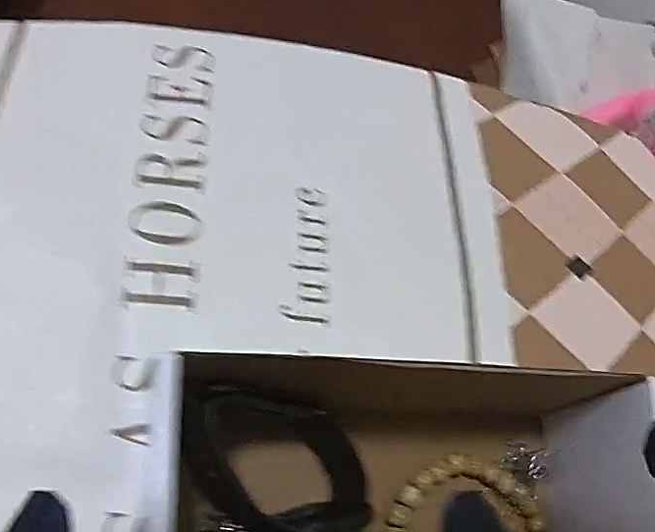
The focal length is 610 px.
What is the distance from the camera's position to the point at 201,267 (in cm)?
24.2

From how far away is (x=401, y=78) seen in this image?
325 mm

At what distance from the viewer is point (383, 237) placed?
0.904 ft

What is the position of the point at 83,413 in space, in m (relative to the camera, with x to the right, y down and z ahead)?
(-0.089, 0.054, 0.204)

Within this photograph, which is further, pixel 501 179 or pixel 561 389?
pixel 501 179

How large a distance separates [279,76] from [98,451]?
0.658ft

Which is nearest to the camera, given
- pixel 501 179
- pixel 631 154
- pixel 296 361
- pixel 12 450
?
pixel 296 361

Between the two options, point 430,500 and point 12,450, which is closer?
point 12,450

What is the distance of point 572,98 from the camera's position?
777 mm

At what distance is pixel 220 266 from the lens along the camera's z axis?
0.245 m

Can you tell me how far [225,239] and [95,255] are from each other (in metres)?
0.055

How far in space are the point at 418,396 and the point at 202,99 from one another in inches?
6.69

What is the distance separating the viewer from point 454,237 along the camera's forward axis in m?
0.289

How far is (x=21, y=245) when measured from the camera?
222 millimetres

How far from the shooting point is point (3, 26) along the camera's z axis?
0.868 feet

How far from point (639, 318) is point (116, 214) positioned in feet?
0.918

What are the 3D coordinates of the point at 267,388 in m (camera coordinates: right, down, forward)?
(-0.018, 0.038, 0.184)

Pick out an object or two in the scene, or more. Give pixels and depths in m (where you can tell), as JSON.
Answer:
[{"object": "white printed panel", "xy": [150, 200], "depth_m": 0.248}, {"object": "black band", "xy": [278, 465]}, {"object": "open cardboard box", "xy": [612, 485], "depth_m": 0.210}]
